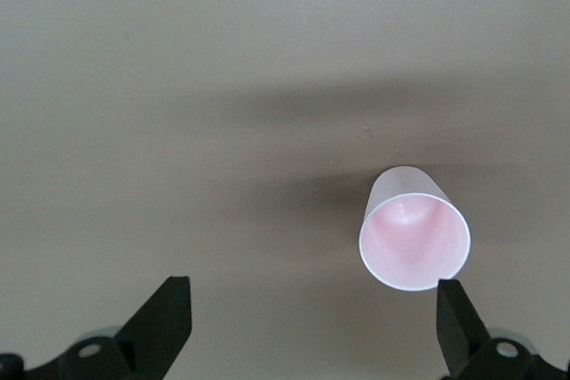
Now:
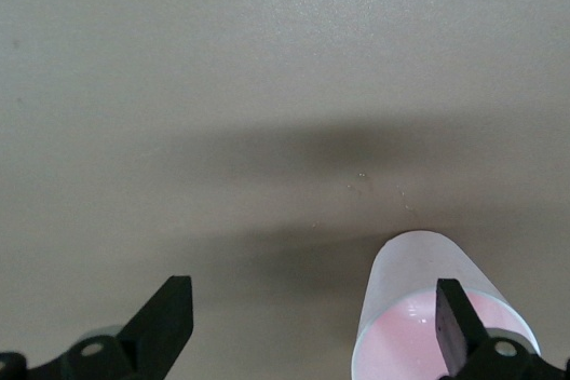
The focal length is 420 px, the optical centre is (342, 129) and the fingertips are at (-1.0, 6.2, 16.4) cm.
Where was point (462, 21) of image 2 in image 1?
[435, 1]
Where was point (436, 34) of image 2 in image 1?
[416, 11]
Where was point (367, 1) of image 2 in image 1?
out of view
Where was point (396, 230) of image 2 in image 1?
[387, 166]
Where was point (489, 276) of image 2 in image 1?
[453, 198]
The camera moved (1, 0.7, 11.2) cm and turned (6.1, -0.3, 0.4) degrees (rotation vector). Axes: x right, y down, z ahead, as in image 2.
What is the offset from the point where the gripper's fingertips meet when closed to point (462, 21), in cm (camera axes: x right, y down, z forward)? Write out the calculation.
Match in image 1: (435, 1)
Lens distortion: small
Without the rotation = (435, 1) rotated by (-6.1, 0.3, -0.4) degrees = (434, 48)
Parallax in x = 434 − 462 = -28 px
Pixels from centre = 434 − 342 = 92 px
Depth = (focal length × move right − pixels from centre × move ahead) ÷ parallax = (420 × 1 − 92 × 11.2) ÷ (-28) = (420 − 1030.4) ÷ (-28) = -610.4 ÷ (-28) = 21.8 cm
Right of the camera = (x − centre x) × depth ÷ focal length = (462 − 342) × 21.8 ÷ 420 = 6.2 cm
Down from the camera = (y − centre y) × depth ÷ focal length = (21 − 129) × 21.8 ÷ 420 = -5.6 cm
Offset = (right, down, depth) − fingertips = (6.2, -5.6, 21.8) − (-1.0, 6.2, 16.4) = (7.2, -11.8, 5.4) cm
Between the fingers? no
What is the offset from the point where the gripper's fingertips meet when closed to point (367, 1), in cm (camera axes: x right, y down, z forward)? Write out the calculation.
Match in image 1: out of view, so can't triangulate
Depth ≈ 22.5 cm
Right of the camera = (x − centre x) × depth ÷ focal length = (367 − 342) × 22.5 ÷ 420 = 1.3 cm
Down from the camera = (y − centre y) × depth ÷ focal length = (1 − 129) × 22.5 ÷ 420 = -6.9 cm
Offset = (right, down, depth) − fingertips = (1.3, -6.9, 22.5) − (-1.0, 6.2, 16.4) = (2.3, -13.1, 6.1) cm
Between the fingers? no
